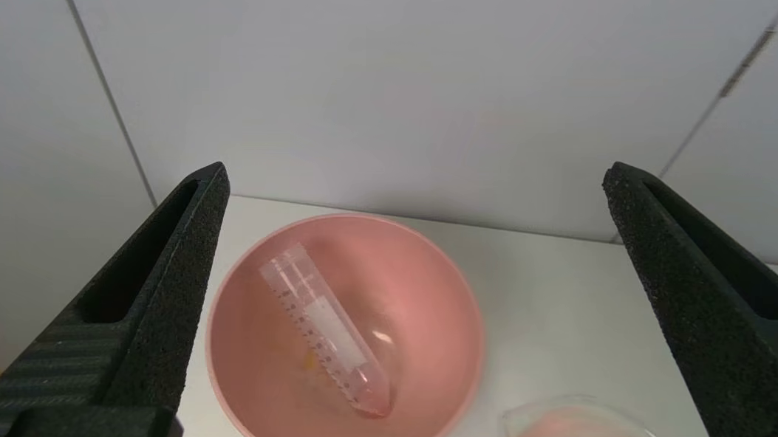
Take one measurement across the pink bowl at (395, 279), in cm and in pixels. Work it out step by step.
Actual span ~ 14.7 cm
Opposite edges: (207, 330), (482, 330)
Apparent span = 482 - 207 = 275 px
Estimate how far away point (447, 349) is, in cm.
28.2
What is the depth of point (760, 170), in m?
0.333
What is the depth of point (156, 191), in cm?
40.3
